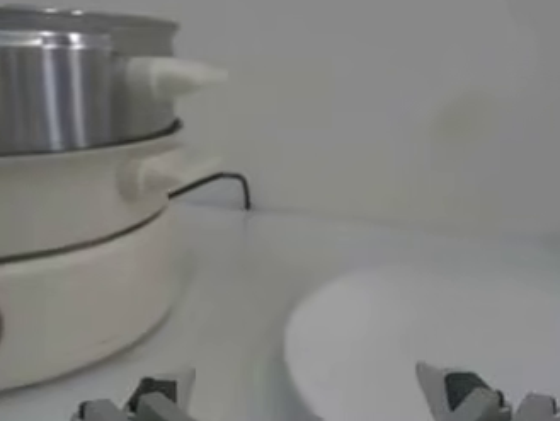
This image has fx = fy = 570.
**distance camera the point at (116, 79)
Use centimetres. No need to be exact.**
Approximately 34 cm.

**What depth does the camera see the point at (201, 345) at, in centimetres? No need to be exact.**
Close to 41 cm.

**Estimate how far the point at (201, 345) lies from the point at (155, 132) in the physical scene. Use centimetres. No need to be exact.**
They're about 16 cm apart.

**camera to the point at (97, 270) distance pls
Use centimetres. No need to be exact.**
Approximately 35 cm.

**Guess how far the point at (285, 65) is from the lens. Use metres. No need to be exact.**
It's roughly 0.68 m from the lens.

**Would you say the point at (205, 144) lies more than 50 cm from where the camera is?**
Yes.

